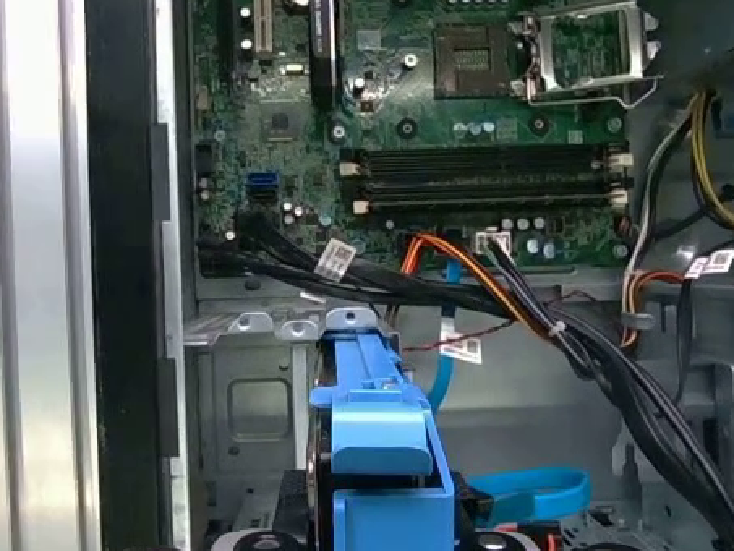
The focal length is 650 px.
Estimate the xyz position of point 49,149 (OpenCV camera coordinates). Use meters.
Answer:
(-0.187, -0.074, 0.364)

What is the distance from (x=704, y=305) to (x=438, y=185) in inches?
5.53

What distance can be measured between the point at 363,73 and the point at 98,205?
0.205m

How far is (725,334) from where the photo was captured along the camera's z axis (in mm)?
295

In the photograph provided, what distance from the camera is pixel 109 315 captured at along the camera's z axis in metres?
0.197

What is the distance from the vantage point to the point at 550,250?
0.362 meters

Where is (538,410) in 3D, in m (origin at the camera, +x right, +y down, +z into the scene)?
(0.100, 0.079, 0.388)

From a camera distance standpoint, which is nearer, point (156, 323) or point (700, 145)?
point (156, 323)

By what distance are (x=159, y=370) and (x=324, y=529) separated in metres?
0.104

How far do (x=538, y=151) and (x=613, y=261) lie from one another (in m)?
0.076

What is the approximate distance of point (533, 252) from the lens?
36.2 cm

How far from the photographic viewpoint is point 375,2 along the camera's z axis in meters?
0.361

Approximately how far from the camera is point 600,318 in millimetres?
378

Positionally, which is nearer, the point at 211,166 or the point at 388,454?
the point at 388,454

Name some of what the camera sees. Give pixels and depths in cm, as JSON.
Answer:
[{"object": "disk", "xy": [379, 508], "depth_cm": 11.5}]

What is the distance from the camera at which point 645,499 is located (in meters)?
0.377

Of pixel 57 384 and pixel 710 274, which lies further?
pixel 57 384

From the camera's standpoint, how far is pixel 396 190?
0.347m
